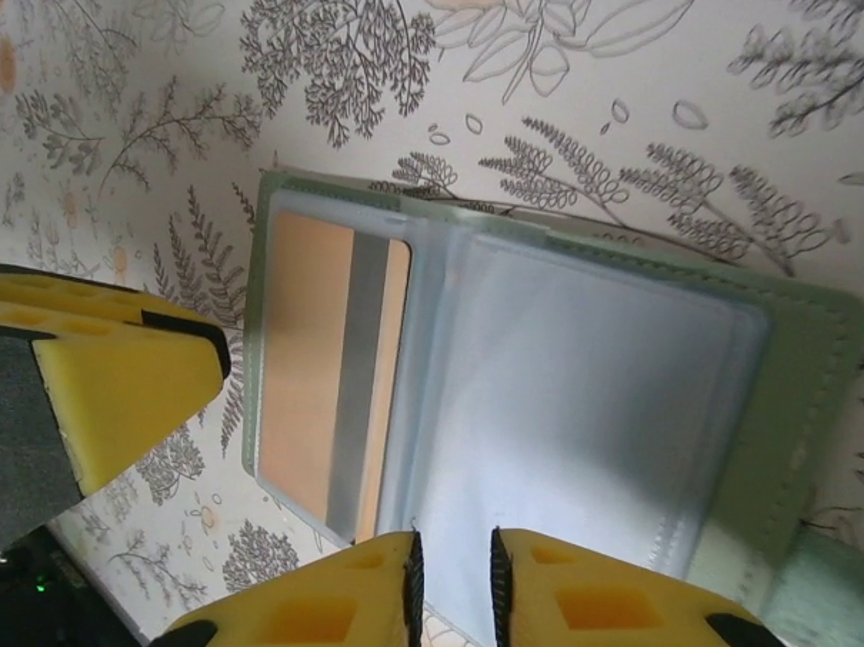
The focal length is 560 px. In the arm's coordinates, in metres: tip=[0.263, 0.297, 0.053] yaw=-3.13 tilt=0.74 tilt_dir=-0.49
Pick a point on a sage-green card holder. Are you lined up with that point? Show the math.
Sage-green card holder: pixel (629, 403)
Going straight down, the gripper lands at: (557, 492)
Offset right in the picture ≈ 0.014 m
Offset up in the picture ≈ 0.022 m
Picture right, in the arm's axes = (cos(yaw), sin(yaw)) = (cos(-3.13), sin(-3.13)) = (-1.000, -0.012)
Picture up, in the arm's axes = (-sin(yaw), cos(yaw)) = (0.012, -1.000)
Move = offset right × picture right + offset up × picture up = 0.014 × (-1.000, -0.012) + 0.022 × (0.012, -1.000) = (-0.014, -0.022) m
Goal = tip + move = (0.263, 0.297) + (-0.014, -0.022) = (0.249, 0.275) m
Distance to move = √((-0.014)² + (-0.022)²) = 0.026 m
Lined up (within 0.02 m)? 0.026 ≥ 0.02, so no
